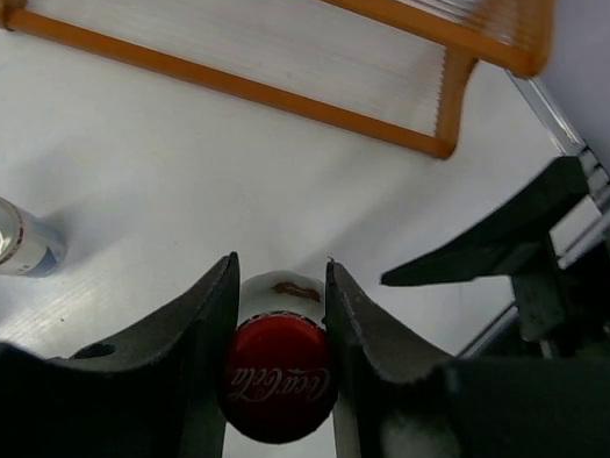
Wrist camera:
> Along the viewing direction, how far away is pixel (437, 163)? Report lengths in cm. Answer in JSON.
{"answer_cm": 54.9}
> Along the viewing direction, how far away is pixel (567, 280)? Report lengths in cm. Answer in JSON.
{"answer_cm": 21.8}
> Along the viewing direction, how far away is pixel (338, 222)? Report lengths in cm. Answer in JSON.
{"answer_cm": 50.4}
